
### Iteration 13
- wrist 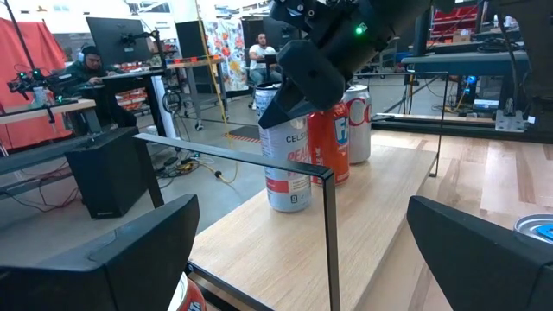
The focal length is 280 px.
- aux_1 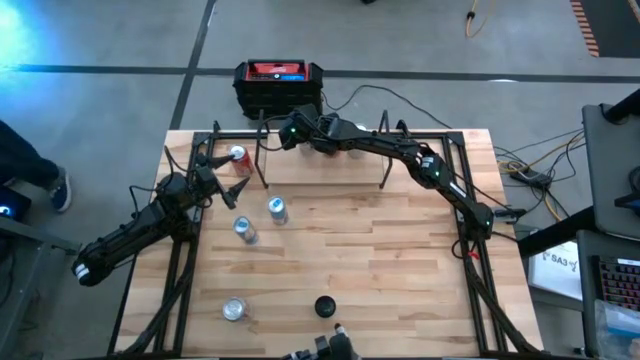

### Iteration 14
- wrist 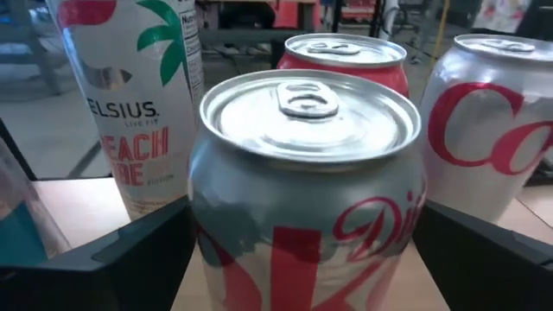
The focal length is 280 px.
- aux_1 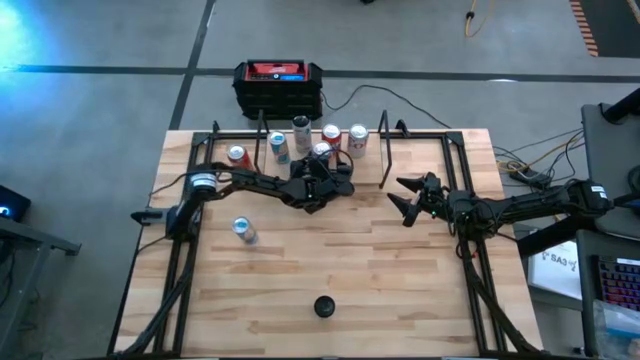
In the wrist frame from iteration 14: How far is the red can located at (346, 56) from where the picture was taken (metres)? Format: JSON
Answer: {"value_m": 0.11}

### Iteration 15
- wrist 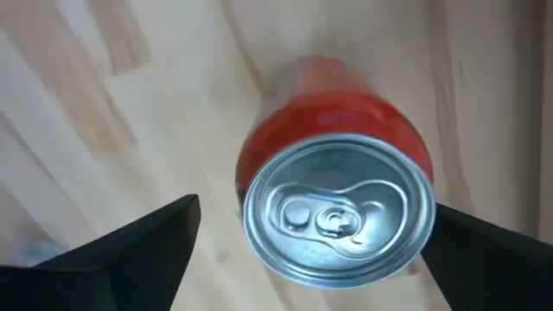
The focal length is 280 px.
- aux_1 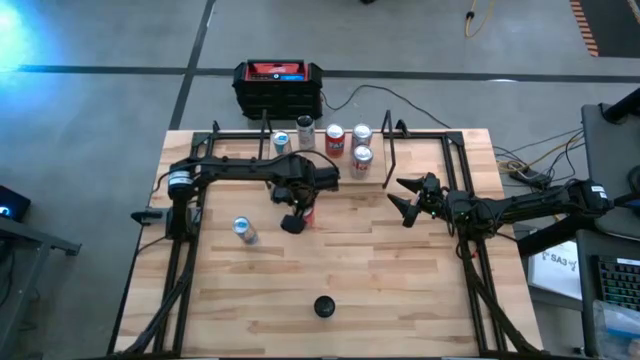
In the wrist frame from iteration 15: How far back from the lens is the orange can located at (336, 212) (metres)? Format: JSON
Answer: {"value_m": 0.08}
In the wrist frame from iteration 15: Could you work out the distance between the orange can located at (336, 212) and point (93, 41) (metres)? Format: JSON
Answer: {"value_m": 0.19}
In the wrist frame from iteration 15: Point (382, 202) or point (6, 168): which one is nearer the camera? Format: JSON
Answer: {"value": "point (382, 202)"}
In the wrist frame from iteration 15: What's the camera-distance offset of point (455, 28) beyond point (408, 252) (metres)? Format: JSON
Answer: {"value_m": 0.08}
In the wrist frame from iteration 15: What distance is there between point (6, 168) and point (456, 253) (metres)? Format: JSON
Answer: {"value_m": 0.32}
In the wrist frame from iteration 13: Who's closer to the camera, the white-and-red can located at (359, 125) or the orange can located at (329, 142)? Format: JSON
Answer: {"value": "orange can"}
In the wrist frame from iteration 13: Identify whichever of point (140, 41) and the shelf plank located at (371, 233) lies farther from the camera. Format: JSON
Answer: {"value": "point (140, 41)"}
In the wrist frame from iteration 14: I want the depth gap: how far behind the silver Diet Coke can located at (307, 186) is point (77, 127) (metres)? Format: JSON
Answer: {"value_m": 2.03}
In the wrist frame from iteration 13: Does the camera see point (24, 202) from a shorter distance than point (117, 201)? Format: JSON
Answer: {"value": false}
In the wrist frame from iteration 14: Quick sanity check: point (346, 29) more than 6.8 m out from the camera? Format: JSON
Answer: {"value": false}
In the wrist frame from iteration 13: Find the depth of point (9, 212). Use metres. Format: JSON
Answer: {"value_m": 2.41}
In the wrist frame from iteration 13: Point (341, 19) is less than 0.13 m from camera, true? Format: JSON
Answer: {"value": false}
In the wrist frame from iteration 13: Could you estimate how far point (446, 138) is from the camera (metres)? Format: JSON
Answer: {"value_m": 0.63}
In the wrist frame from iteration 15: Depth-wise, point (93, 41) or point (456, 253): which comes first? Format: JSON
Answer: {"value": "point (456, 253)"}
